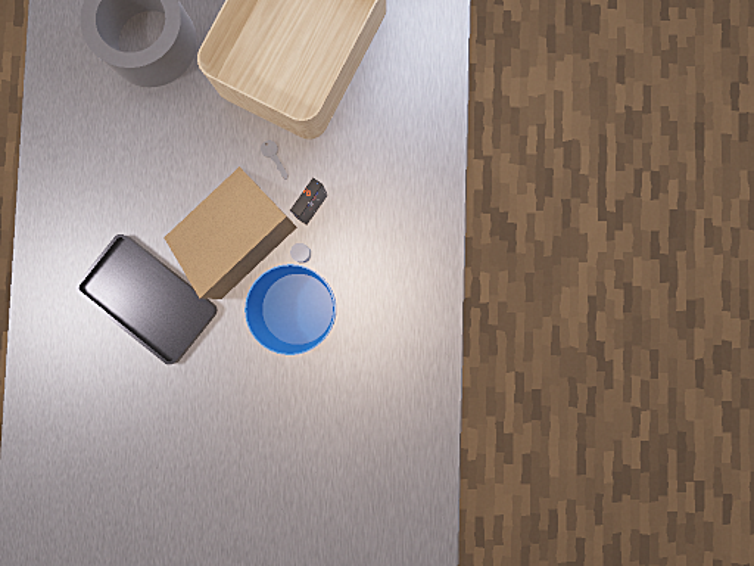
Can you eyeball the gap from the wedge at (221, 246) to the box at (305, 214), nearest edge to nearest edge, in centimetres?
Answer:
0.6 centimetres
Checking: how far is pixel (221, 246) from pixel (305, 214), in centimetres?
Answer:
9.5 centimetres
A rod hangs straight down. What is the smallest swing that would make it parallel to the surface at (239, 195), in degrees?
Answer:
55°
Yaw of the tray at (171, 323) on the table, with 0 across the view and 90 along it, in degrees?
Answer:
38°
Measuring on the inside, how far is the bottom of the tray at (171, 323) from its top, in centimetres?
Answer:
0.8 centimetres
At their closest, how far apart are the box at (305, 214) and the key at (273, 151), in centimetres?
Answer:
3.8 centimetres
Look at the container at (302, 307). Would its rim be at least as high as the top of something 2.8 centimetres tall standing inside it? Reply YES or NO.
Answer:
YES
